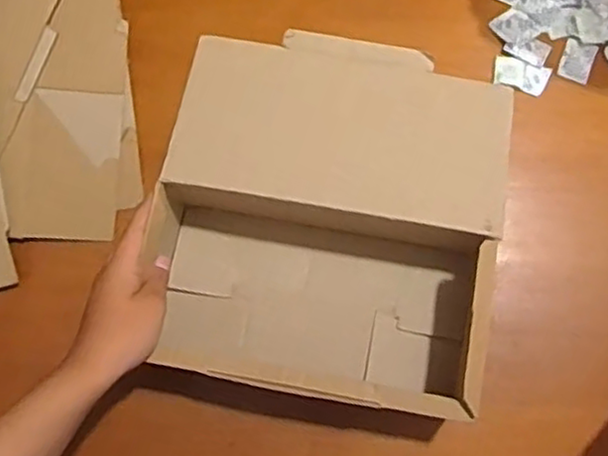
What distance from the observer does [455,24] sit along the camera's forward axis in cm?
65.4

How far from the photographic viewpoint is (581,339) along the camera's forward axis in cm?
58.6

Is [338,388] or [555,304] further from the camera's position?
[555,304]

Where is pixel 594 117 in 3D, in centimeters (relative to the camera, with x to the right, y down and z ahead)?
(26.7, -10.2, 61.7)

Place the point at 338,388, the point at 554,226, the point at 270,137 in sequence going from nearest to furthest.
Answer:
the point at 338,388
the point at 270,137
the point at 554,226

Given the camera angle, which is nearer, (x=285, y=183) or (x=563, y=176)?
(x=285, y=183)

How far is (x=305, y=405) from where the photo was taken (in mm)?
597

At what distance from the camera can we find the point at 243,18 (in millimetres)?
662

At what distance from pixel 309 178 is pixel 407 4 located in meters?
0.24

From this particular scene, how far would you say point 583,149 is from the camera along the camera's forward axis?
0.61 metres

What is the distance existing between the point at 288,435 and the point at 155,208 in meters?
0.23

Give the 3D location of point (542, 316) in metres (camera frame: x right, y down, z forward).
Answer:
(0.211, 0.079, 0.595)

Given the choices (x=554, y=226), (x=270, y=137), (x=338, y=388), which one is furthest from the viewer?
(x=554, y=226)

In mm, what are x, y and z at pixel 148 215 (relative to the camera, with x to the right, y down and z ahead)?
(-119, -9, 522)

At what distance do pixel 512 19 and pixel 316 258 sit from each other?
0.30 metres

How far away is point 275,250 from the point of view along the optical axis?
61.2 cm

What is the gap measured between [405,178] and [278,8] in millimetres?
243

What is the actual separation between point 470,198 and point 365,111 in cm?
11.3

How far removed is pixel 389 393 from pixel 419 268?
0.482ft

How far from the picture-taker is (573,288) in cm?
59.1

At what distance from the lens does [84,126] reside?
24.44 inches

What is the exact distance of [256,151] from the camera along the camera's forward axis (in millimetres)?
542
